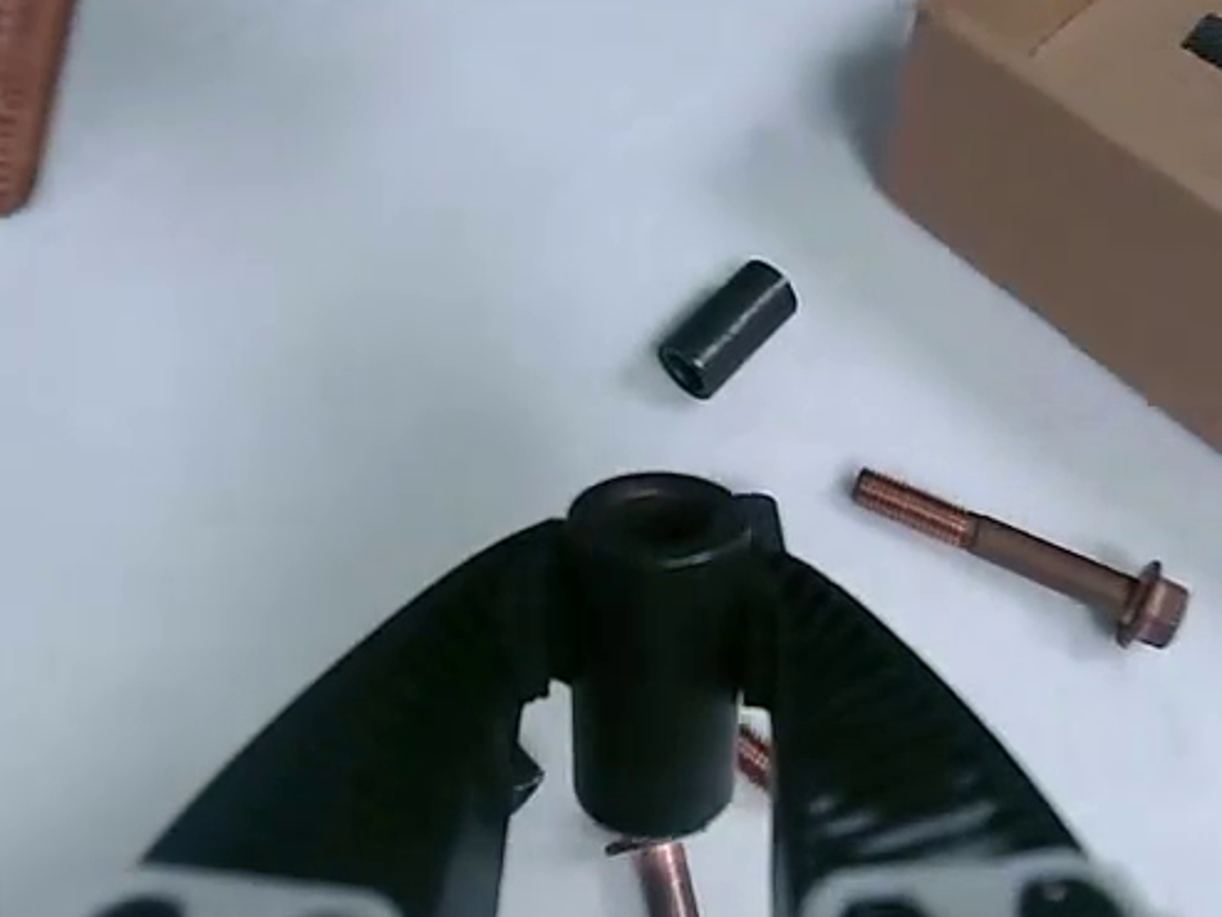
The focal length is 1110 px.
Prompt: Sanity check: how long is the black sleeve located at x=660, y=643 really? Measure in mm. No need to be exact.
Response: 45 mm

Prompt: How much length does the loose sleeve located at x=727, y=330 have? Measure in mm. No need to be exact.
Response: 37 mm

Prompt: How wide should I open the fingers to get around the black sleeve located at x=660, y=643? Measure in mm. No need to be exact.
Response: 22 mm

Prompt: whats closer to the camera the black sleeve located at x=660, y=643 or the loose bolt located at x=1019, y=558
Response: the black sleeve

